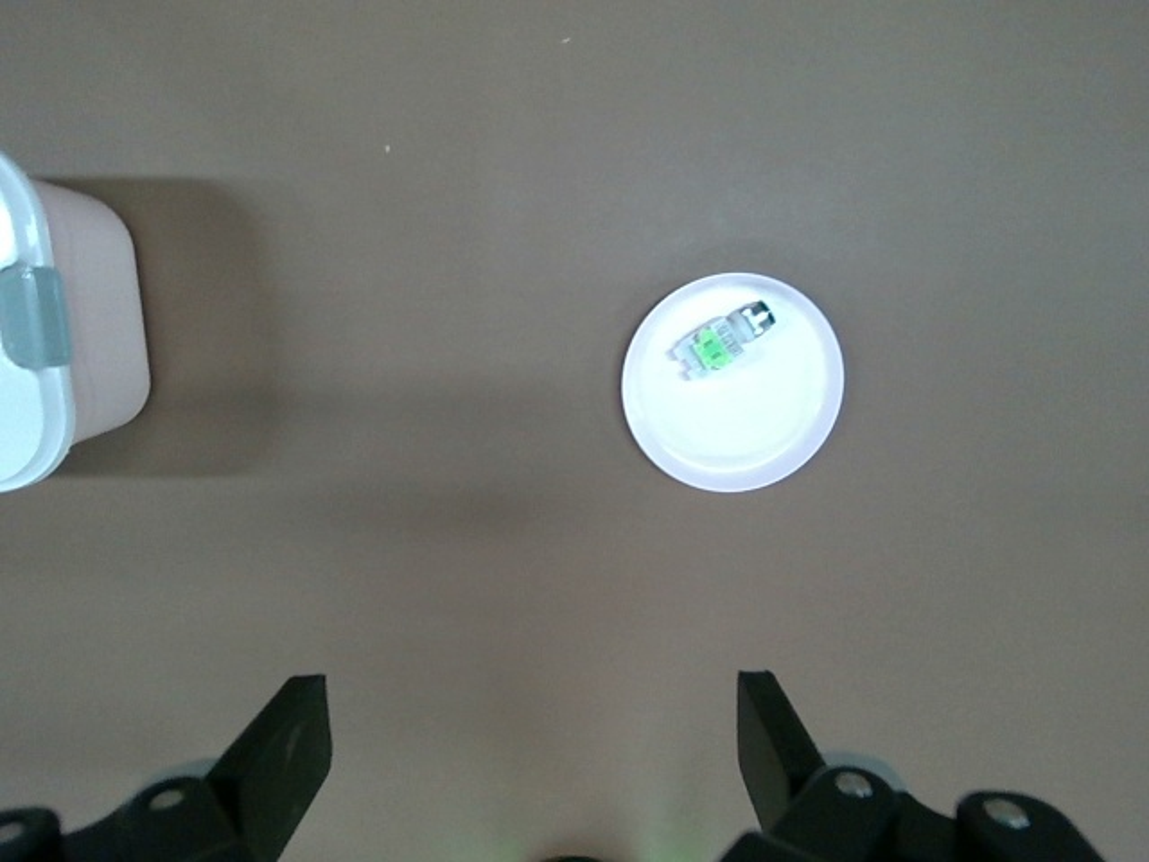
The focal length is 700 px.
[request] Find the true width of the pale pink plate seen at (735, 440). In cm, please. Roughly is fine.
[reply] 19 cm.
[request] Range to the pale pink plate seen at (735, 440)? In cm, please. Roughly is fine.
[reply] 60 cm.
